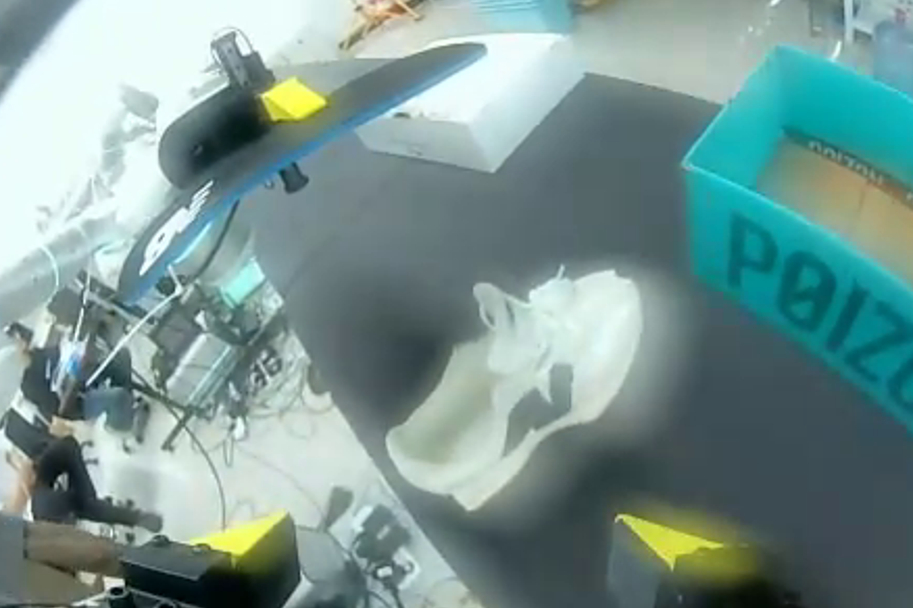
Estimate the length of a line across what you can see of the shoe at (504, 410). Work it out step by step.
Real size ≈ 25.1 cm
Edge pixels: (453, 496), (586, 274)
Size in pixels = √((586 − 453)² + (496 − 274)²) = 259 px
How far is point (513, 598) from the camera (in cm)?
37.4
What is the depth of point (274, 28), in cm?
322.9
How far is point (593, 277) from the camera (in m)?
0.416
